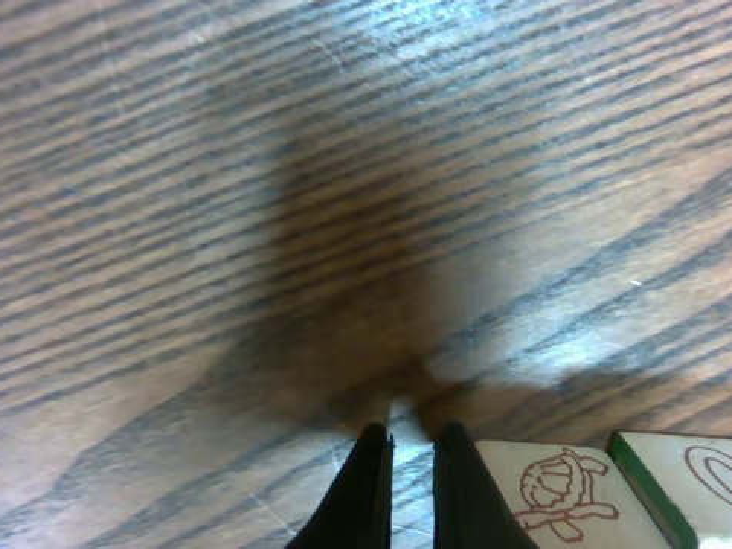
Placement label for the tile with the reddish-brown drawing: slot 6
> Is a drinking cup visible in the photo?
No
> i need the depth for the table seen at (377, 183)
0.087 meters
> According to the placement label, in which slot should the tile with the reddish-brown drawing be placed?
Slot 6
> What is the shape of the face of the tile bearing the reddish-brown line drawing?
Rectangular
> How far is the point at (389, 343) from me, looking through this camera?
0.096 meters
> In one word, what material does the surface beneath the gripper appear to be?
Wood
